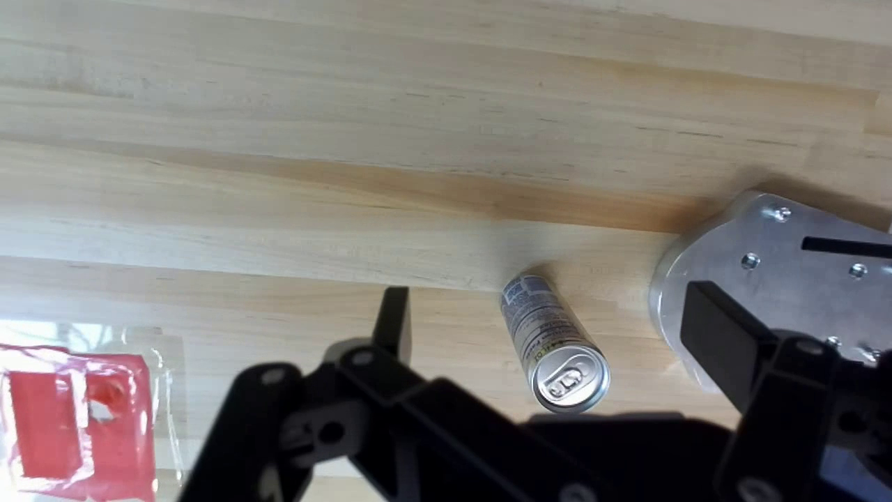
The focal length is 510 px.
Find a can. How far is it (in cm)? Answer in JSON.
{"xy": [546, 330], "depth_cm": 35.2}
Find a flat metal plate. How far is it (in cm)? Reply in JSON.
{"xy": [791, 289], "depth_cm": 44.9}
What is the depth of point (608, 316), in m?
0.47
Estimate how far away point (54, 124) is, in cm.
39.9
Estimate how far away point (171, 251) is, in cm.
43.4
